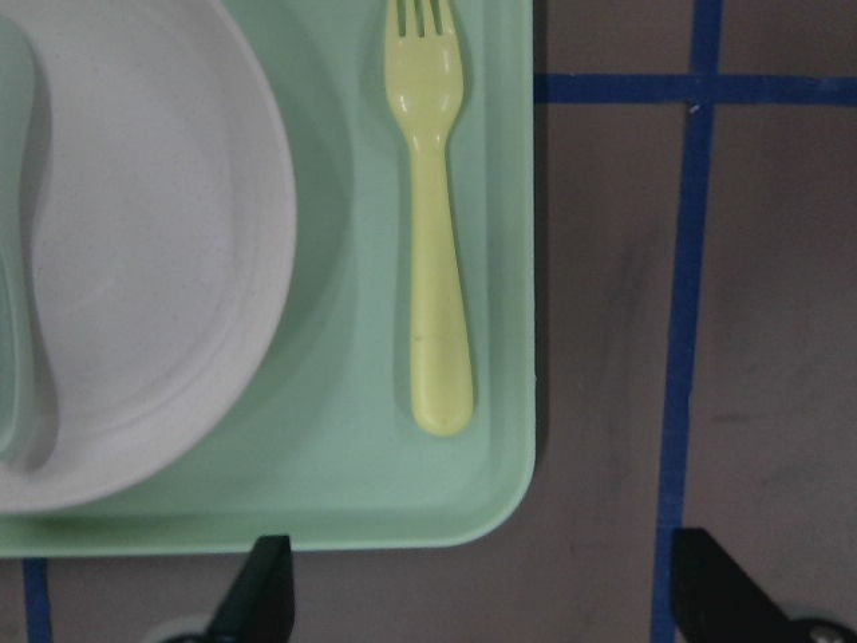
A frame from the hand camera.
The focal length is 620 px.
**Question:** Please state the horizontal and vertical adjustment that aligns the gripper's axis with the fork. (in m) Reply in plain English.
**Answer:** Translate 0.015 metres left and 0.135 metres up.

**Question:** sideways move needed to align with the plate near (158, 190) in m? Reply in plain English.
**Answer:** Just about 0.107 metres left.

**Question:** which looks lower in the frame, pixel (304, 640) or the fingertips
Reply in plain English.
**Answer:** Pixel (304, 640) is lower in the frame.

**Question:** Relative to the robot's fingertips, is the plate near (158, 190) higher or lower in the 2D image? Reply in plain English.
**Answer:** In the 2D image, the plate near (158, 190) appears higher than the robot's fingertips.

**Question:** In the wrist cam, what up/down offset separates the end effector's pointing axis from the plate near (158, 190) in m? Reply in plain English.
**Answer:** Offset is 0.098 metres up.

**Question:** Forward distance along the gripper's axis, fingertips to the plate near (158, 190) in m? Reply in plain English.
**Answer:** The plate near (158, 190) is 0.065 metres ahead.

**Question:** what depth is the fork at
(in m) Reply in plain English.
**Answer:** Depth: 0.207 metres.

